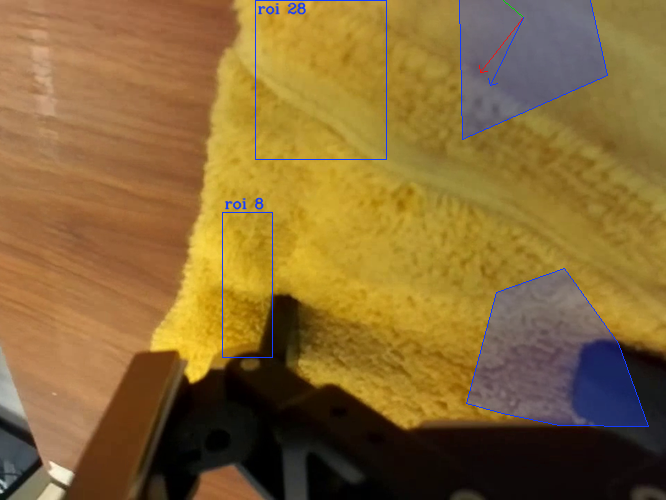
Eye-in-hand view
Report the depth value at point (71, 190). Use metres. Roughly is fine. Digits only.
0.20
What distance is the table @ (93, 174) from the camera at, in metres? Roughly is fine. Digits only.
0.19
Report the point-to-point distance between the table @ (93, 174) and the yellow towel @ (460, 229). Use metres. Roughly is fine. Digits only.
0.14
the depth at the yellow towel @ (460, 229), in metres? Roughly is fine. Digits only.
0.13
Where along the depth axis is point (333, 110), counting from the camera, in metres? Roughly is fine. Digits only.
0.13
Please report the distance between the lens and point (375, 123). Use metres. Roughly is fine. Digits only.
0.13
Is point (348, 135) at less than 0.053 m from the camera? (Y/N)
N
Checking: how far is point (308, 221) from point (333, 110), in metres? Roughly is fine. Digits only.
0.03
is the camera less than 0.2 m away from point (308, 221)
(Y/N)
Y
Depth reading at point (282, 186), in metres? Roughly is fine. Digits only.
0.14
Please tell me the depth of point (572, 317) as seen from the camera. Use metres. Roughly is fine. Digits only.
0.13
